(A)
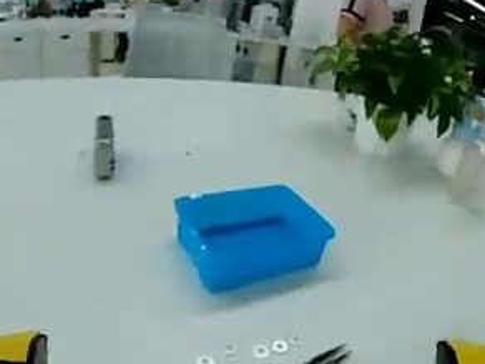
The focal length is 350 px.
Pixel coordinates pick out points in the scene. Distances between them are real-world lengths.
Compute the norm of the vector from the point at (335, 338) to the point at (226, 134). 20.9 inches
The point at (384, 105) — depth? 28.3 inches
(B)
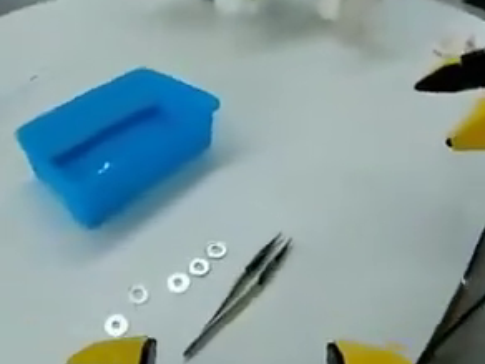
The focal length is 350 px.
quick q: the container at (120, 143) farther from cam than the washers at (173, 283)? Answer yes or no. yes
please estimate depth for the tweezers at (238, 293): 9.5 inches
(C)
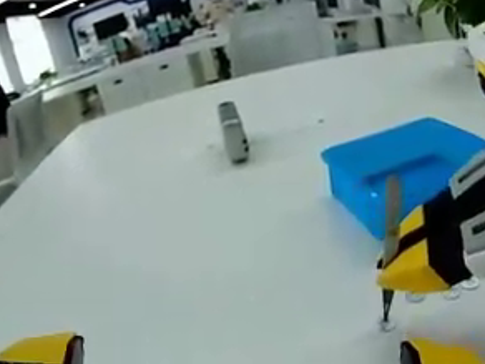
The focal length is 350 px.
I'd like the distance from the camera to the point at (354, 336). 9.1 inches
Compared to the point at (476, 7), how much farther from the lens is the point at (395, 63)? 13.4 inches
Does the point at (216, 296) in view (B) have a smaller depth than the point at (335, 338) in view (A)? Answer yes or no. yes
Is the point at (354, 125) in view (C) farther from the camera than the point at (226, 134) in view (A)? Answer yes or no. no
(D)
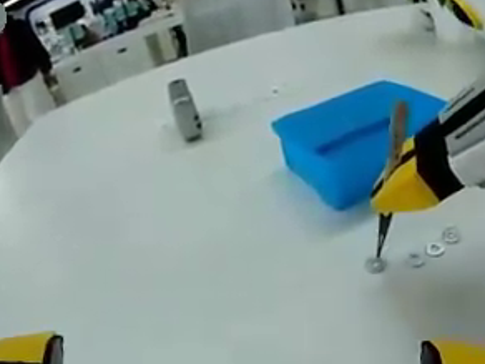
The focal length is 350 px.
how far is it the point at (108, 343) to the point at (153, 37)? 115.6 inches
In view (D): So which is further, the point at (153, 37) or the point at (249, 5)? the point at (153, 37)
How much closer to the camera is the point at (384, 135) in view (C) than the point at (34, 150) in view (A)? 7.1 inches
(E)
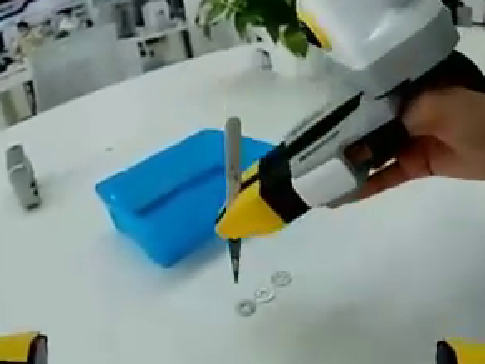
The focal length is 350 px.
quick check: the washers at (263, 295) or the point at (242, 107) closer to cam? the washers at (263, 295)
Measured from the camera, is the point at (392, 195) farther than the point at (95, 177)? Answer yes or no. no
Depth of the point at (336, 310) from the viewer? 9.5 inches
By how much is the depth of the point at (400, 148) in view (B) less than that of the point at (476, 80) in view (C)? 10.2 inches
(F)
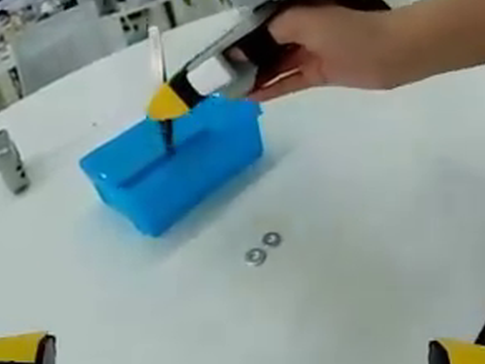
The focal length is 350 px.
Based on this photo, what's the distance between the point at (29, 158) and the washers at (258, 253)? 18.2 inches
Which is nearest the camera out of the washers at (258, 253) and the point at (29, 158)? the washers at (258, 253)
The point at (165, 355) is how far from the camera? 8.3 inches
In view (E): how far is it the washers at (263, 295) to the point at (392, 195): 7.1 inches
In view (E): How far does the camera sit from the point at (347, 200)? 7.9 inches
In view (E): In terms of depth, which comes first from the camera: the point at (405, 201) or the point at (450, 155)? the point at (450, 155)
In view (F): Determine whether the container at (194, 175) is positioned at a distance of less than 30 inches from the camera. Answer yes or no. yes
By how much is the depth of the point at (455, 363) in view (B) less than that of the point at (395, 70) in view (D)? 14.2 inches
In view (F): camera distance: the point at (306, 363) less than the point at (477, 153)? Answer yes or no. yes
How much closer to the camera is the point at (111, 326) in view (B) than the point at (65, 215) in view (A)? 8.7 inches
